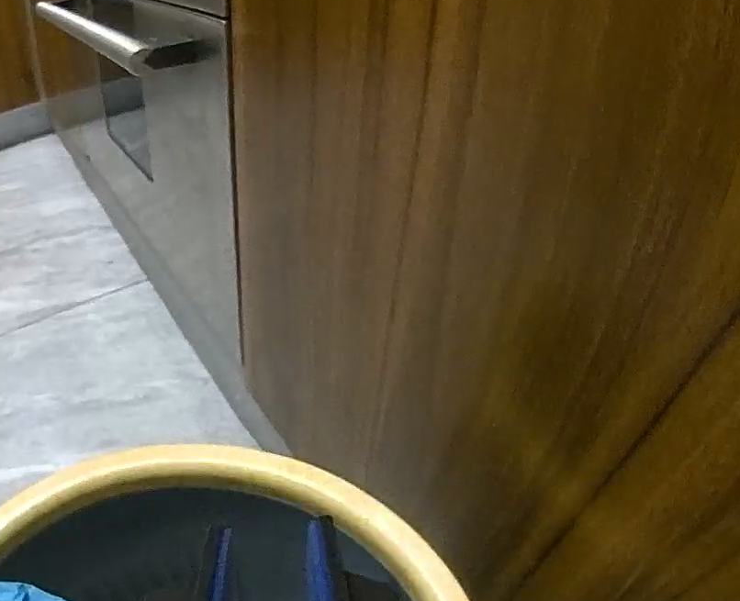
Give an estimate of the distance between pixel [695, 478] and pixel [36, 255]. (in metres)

0.933 m

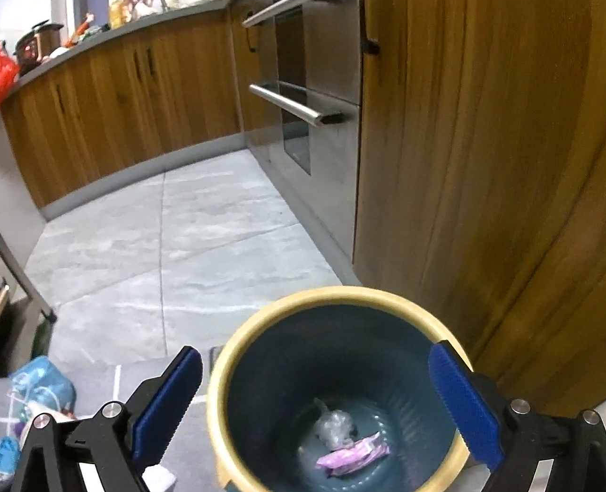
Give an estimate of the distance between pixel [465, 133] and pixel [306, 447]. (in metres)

0.488 m

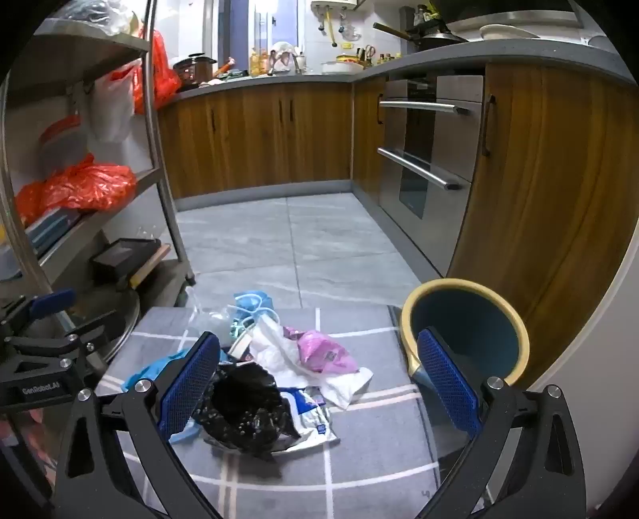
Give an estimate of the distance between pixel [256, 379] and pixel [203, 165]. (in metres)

1.475 m

